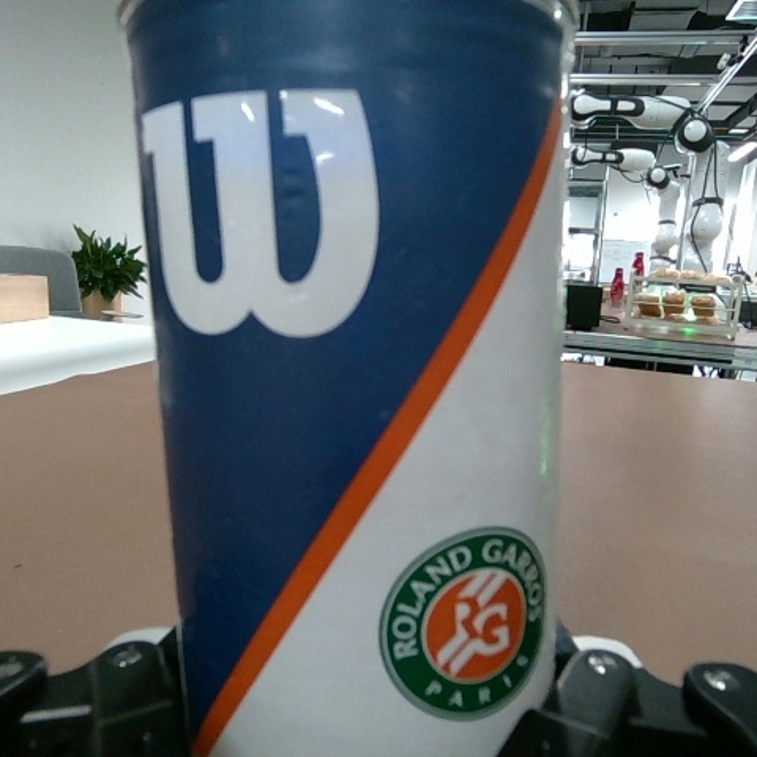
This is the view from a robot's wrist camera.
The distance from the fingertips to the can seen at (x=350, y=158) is 131 millimetres.
